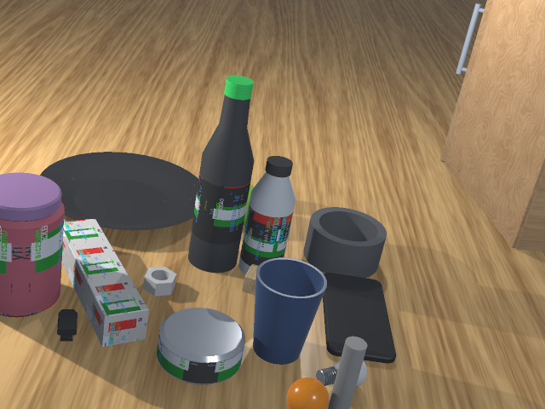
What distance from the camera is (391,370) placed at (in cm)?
80.1

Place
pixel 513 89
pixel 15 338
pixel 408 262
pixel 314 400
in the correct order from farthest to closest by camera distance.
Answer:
1. pixel 513 89
2. pixel 408 262
3. pixel 15 338
4. pixel 314 400

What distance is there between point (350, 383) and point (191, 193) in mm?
427

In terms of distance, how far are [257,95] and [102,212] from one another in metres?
0.591

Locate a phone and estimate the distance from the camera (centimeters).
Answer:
(357, 316), 86.3 centimeters

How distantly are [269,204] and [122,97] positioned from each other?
1.948ft

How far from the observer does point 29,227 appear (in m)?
0.725

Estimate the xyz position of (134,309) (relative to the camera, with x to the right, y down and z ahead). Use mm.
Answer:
(-137, 104, 755)

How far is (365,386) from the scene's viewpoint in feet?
2.528

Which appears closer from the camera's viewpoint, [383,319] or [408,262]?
[383,319]

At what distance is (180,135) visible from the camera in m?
1.257

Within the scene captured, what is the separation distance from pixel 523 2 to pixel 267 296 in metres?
0.657

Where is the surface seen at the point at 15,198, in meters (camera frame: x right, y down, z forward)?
(-0.246, -0.006, 0.732)

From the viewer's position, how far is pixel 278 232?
0.884 meters

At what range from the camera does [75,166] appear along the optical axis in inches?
41.54

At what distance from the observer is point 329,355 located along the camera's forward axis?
0.805m

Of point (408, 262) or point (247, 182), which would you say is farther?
point (408, 262)

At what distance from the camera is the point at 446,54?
203.7cm
